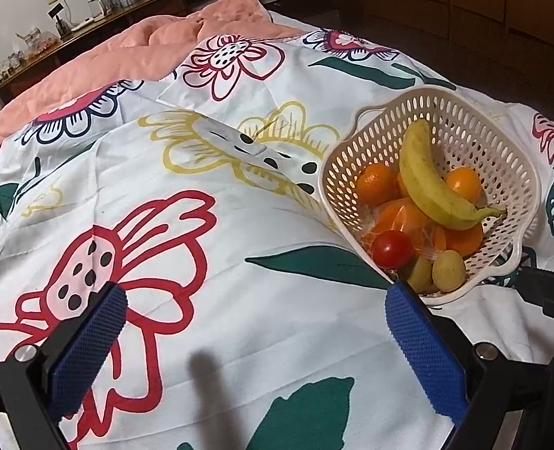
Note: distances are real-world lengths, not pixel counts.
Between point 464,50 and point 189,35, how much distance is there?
1.576 m

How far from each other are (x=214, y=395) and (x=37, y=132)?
46.0 cm

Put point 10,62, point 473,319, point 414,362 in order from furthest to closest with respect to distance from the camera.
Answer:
1. point 10,62
2. point 473,319
3. point 414,362

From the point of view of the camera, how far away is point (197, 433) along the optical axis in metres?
0.115

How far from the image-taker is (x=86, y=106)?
15.68 inches

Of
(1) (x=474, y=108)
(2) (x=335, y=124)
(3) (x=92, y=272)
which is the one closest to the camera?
(3) (x=92, y=272)

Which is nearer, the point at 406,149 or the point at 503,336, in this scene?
the point at 503,336

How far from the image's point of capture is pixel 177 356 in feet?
0.459

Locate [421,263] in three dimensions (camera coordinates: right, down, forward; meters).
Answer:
(0.106, 0.030, 0.219)

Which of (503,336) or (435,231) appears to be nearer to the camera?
(503,336)

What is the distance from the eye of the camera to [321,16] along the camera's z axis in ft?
9.080

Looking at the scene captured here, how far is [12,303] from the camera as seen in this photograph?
18.7 cm

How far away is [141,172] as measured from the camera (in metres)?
0.245

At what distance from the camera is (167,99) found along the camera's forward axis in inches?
17.79

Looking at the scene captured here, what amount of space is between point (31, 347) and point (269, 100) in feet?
1.360

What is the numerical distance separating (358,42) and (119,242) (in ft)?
1.810

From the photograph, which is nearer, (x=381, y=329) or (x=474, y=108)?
(x=381, y=329)

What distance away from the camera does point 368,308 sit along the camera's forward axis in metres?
0.142

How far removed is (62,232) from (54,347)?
204 millimetres

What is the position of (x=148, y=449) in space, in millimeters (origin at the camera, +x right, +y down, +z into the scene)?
(-55, 105, 113)

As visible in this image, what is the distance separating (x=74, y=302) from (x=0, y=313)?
8.7 cm

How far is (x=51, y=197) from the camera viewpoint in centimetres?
24.4

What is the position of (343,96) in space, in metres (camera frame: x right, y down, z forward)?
(0.087, -0.160, 0.381)
